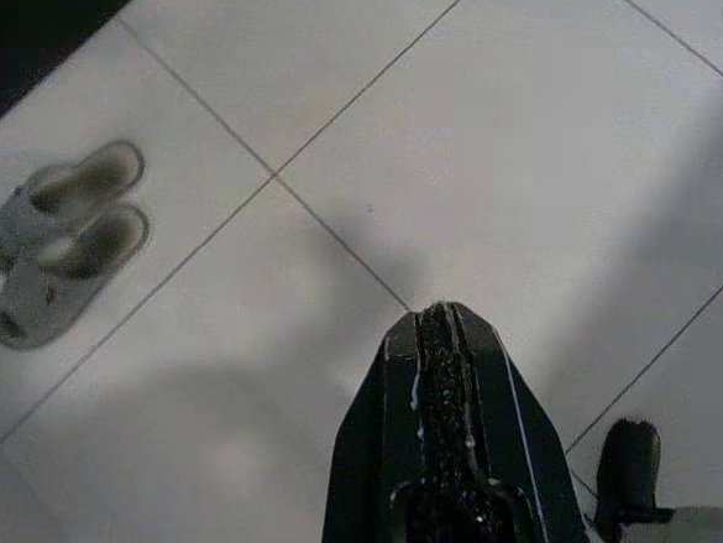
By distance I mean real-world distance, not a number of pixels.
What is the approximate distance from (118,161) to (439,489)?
85.5 centimetres

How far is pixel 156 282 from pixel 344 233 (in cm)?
28.7

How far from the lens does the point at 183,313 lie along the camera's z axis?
770 mm

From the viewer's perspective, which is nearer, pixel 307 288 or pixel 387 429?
pixel 387 429

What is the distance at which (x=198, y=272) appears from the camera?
0.77 m

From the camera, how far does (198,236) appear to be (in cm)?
76.7

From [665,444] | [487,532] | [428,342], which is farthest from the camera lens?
[665,444]

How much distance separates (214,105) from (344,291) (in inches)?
13.91

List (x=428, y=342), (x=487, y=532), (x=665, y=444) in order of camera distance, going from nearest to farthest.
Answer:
(x=487, y=532), (x=428, y=342), (x=665, y=444)

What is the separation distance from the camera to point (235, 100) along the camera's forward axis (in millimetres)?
776

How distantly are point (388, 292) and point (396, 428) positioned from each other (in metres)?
0.67

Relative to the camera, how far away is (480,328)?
89 millimetres

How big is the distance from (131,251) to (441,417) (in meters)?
0.78

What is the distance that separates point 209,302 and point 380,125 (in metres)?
0.37

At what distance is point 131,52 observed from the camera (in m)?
0.81

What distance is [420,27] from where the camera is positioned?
781mm

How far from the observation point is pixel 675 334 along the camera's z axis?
2.309 ft

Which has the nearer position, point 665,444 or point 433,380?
point 433,380

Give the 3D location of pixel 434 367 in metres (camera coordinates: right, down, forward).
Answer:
(0.012, 0.016, 0.081)

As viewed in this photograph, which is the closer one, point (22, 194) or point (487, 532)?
point (487, 532)

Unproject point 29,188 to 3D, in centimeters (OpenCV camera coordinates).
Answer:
(-49.9, -12.4, 77.1)

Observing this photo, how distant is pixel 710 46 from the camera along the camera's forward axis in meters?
0.75

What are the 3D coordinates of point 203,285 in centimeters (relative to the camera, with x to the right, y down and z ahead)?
(-23.8, 2.1, 77.2)
